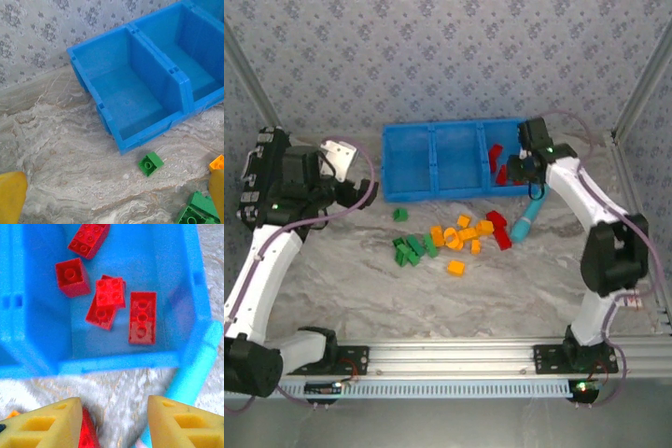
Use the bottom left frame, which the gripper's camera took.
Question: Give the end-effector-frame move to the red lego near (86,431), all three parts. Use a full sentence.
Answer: The move that takes the tool tip to the red lego near (86,431), in its own frame, is 0.031 metres left, 0.118 metres down and 0.074 metres forward.

